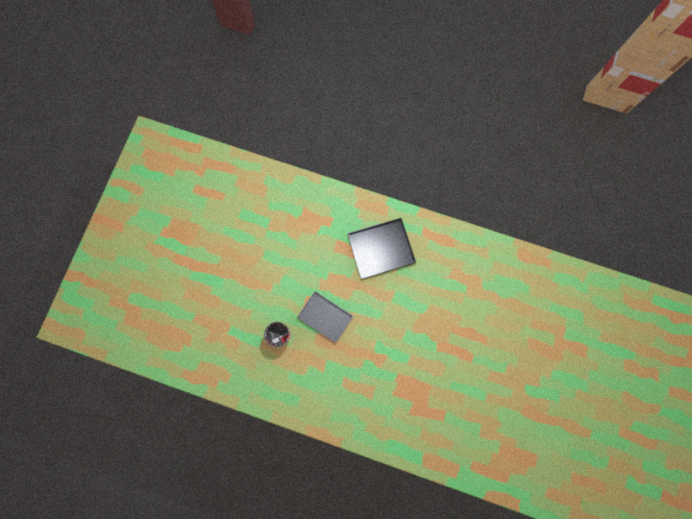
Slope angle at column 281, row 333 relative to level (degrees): 1°
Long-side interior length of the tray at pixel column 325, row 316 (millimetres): 106mm
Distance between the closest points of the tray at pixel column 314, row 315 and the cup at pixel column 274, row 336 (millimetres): 32mm
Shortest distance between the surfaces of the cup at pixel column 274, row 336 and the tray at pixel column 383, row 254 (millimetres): 207mm
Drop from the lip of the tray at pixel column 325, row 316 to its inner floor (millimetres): 11mm
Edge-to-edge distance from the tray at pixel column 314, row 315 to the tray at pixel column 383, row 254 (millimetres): 85mm
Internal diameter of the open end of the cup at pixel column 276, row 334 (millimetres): 54mm
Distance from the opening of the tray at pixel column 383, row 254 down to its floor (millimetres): 16mm
